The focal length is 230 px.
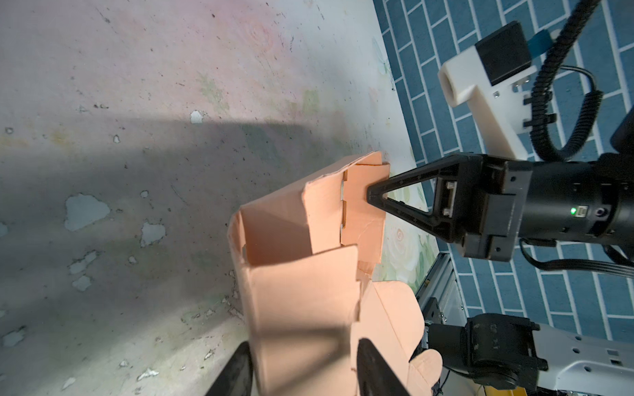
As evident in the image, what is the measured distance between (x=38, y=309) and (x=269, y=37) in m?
0.30

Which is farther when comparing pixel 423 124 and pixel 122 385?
pixel 423 124

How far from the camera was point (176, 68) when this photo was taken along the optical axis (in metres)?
0.19

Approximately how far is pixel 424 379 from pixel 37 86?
405 mm

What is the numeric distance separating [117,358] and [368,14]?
0.69 m

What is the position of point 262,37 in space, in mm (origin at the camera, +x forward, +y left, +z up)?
(277, 65, 171)

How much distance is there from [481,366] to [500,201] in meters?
0.30

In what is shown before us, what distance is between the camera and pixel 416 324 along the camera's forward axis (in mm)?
256

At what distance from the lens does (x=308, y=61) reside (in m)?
0.34

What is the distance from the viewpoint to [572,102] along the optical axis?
1.628 ft

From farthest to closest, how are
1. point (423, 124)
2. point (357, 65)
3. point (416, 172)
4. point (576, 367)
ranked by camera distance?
point (423, 124), point (357, 65), point (576, 367), point (416, 172)

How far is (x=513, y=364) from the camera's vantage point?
0.30 m

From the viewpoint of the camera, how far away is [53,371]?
0.334 ft

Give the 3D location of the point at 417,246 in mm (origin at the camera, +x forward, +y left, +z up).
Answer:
(508, -216, -102)

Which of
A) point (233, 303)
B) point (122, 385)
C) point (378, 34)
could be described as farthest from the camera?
point (378, 34)

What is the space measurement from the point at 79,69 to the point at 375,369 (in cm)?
22.0

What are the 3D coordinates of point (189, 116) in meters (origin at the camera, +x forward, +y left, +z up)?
(0.188, 0.104, 0.062)

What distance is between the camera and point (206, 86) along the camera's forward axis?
0.675 ft

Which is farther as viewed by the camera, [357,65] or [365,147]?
[357,65]

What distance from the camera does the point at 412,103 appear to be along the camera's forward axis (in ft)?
2.21

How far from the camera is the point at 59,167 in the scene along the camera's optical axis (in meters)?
0.12

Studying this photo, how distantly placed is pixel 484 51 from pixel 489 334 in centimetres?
34.9

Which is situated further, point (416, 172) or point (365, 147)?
point (365, 147)
